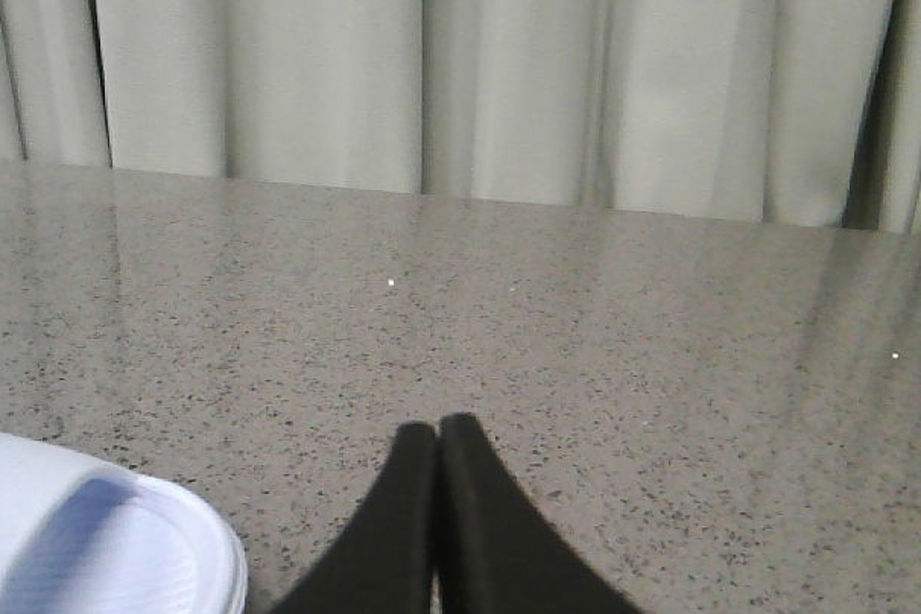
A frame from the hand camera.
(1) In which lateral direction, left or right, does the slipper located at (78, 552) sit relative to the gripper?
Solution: Left.
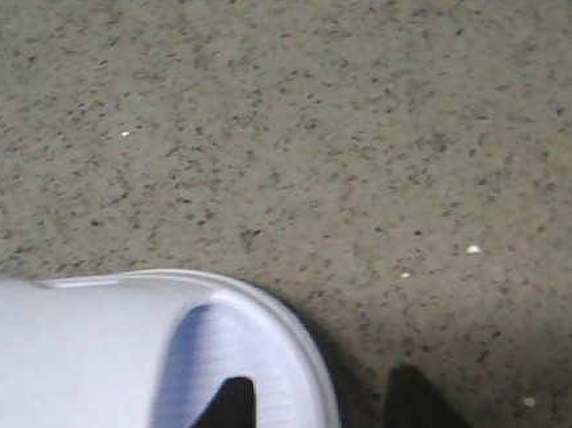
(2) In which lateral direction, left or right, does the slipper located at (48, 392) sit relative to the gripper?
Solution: Left.
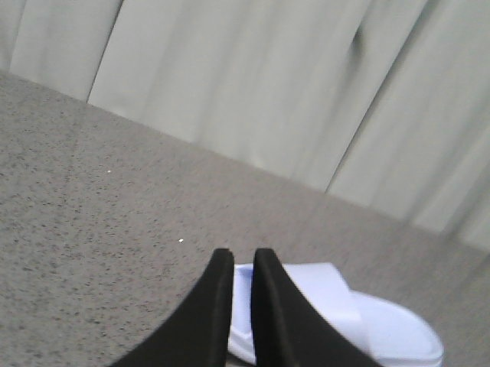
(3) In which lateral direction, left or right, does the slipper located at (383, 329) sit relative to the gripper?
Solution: Right.
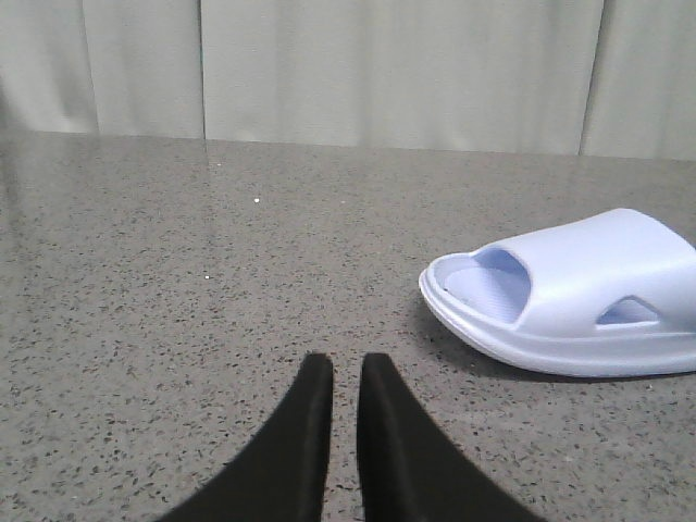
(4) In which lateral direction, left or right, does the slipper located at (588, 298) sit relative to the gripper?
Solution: Right.
